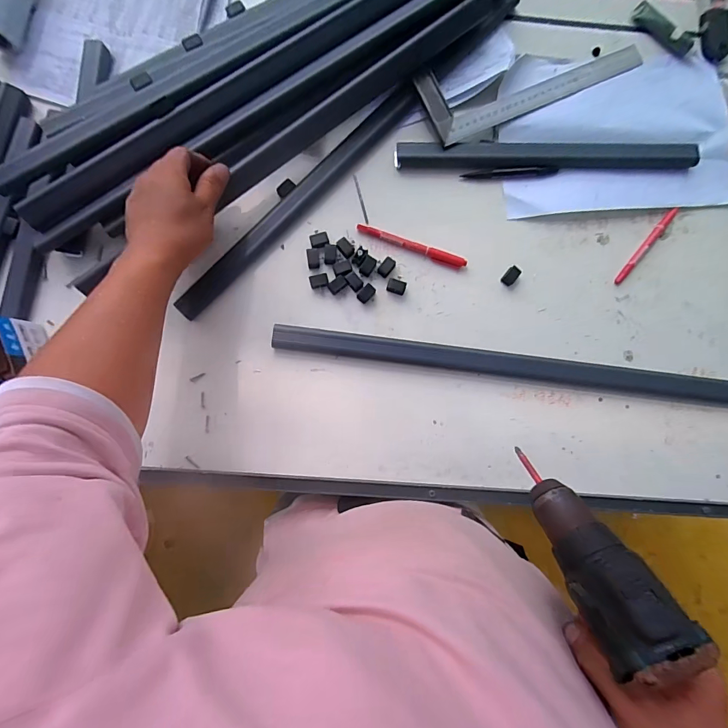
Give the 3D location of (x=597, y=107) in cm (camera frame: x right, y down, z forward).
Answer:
(29.6, -32.5, 50.8)

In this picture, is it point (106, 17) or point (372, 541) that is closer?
point (372, 541)

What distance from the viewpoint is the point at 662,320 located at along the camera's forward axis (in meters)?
0.495

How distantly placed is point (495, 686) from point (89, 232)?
57.8cm

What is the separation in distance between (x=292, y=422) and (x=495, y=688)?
12.74 inches

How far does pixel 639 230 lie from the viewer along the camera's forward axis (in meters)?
0.506

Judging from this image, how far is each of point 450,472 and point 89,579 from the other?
0.364m

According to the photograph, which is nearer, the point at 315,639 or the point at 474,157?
the point at 315,639

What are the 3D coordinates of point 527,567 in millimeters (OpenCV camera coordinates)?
(147, 183, 360)

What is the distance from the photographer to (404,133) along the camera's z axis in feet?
1.594

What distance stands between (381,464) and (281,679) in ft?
0.963

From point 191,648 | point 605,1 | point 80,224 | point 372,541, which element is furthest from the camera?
point 605,1

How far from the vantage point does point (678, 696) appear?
0.264m

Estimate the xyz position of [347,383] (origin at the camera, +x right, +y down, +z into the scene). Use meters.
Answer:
(-0.020, 0.024, 0.487)

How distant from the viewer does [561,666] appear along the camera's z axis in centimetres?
27.3

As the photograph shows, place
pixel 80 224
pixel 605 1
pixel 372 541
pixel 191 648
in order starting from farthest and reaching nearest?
pixel 605 1
pixel 80 224
pixel 372 541
pixel 191 648

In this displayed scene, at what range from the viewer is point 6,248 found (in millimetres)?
468

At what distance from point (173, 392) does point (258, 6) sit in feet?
1.540

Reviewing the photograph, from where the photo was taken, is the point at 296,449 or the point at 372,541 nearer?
the point at 372,541

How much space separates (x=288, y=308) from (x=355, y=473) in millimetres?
213

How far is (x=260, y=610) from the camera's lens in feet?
0.839

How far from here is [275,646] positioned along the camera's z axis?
0.712ft

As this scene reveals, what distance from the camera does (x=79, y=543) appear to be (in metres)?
0.214
